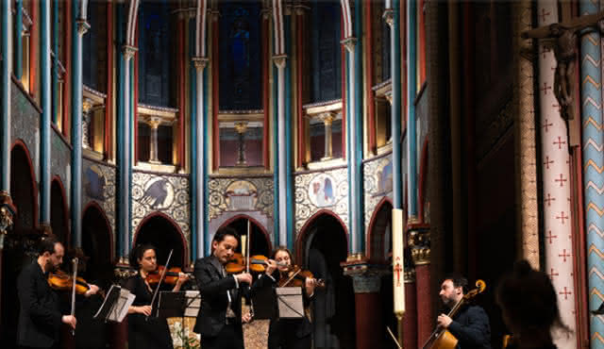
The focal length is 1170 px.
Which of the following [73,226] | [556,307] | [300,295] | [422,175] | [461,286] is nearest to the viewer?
[556,307]

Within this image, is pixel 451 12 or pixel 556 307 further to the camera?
pixel 451 12

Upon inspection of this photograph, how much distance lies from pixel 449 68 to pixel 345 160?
10340 millimetres

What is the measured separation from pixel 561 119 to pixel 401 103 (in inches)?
477

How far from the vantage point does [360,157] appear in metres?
26.1

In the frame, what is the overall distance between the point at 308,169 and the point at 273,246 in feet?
6.46

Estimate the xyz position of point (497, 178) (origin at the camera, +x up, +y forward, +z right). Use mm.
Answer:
(-54, 15000, 2502)

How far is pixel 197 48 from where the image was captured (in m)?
27.9

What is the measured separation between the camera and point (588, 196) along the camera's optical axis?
405 inches

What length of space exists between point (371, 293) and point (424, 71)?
7093 millimetres

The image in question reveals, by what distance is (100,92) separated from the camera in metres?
26.3

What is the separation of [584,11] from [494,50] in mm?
4541

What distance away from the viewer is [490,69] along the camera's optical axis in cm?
1533

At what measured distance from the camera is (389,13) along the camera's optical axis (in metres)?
23.6

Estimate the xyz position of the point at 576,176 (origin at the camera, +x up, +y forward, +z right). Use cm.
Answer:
(-2, 1058, 247)

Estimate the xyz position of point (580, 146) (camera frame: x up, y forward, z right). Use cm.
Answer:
(25, 1047, 249)

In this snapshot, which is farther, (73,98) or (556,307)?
(73,98)

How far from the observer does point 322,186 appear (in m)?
27.0

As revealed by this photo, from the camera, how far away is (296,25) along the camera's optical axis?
27938 millimetres

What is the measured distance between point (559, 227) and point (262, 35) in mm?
18509

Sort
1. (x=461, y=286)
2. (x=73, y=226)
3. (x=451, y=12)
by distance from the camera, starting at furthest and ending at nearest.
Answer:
(x=73, y=226), (x=451, y=12), (x=461, y=286)

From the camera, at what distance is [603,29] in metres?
10.4

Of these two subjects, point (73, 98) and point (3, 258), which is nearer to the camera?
point (3, 258)
